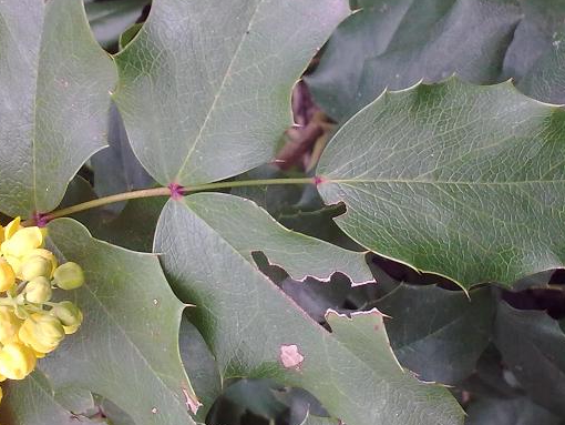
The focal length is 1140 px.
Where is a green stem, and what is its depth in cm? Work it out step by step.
Pixel: (172, 191)
Opposite edges: (43, 213), (311, 178)
Size in pixels = √((311 − 43)² + (213 − 178)²) = 270 px
Actual size ≈ 4.3 cm
Distance from the camera = focal length × actual size / size in pixels = 1140 × 4.3 / 270 = 18.2 cm
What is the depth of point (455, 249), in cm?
17.5
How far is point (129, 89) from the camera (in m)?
0.18
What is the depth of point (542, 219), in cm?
17.4
